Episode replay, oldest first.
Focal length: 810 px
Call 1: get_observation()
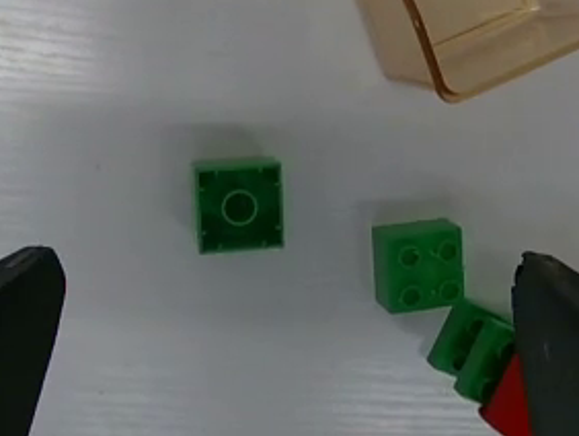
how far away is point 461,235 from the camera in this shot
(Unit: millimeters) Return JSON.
{"value_mm": 317}
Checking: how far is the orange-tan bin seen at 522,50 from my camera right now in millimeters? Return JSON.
{"value_mm": 283}
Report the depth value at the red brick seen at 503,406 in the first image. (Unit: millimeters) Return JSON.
{"value_mm": 286}
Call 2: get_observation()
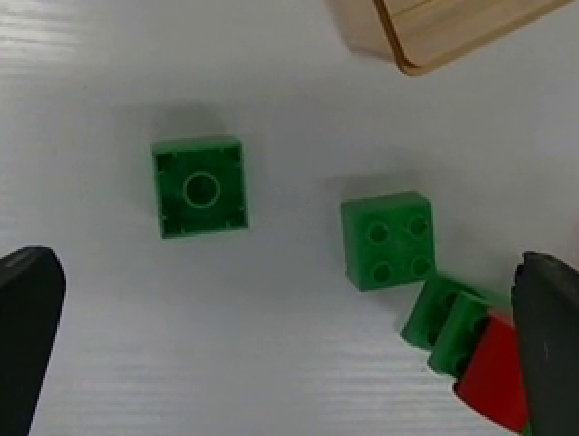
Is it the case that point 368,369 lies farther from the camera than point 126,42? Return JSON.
{"value": true}
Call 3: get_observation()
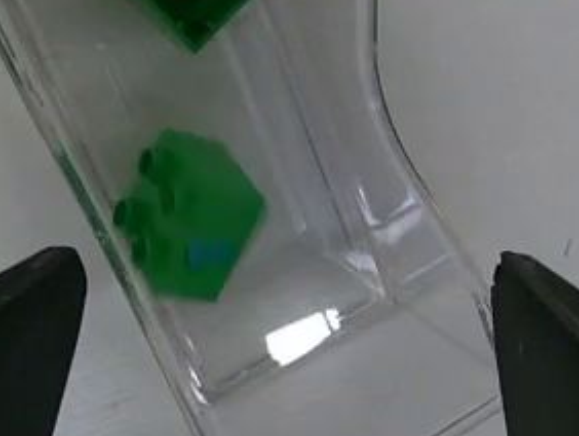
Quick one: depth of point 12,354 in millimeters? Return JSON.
{"value_mm": 122}
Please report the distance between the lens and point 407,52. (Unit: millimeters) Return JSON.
{"value_mm": 248}
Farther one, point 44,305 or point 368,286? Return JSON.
{"value": "point 368,286"}
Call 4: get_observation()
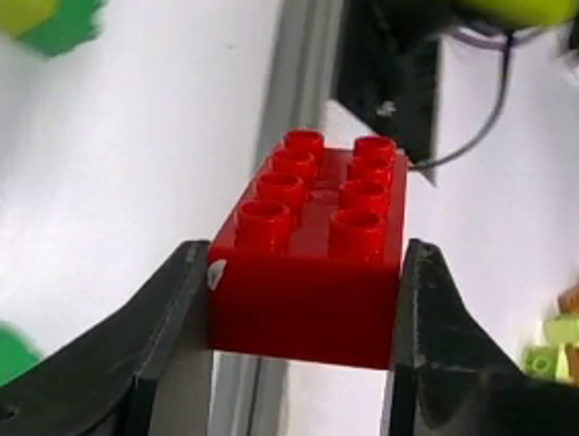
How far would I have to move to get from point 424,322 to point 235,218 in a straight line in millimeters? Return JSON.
{"value_mm": 46}
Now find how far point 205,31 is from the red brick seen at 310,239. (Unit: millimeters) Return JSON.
{"value_mm": 314}
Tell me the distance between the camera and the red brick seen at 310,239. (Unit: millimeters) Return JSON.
{"value_mm": 139}
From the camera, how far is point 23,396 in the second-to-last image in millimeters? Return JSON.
{"value_mm": 126}
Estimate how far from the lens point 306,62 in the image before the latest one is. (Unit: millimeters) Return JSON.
{"value_mm": 238}
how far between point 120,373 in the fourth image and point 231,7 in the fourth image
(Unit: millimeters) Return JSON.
{"value_mm": 387}
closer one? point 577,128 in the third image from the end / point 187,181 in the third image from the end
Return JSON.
{"value": "point 187,181 in the third image from the end"}
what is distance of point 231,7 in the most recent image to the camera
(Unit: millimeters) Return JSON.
{"value_mm": 451}
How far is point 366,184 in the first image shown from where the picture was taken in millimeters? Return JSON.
{"value_mm": 324}
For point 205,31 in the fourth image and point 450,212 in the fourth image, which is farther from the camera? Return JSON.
{"value": "point 450,212 in the fourth image"}
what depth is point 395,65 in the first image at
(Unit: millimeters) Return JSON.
{"value_mm": 316}
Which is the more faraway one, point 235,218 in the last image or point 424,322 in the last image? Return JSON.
{"value": "point 235,218 in the last image"}
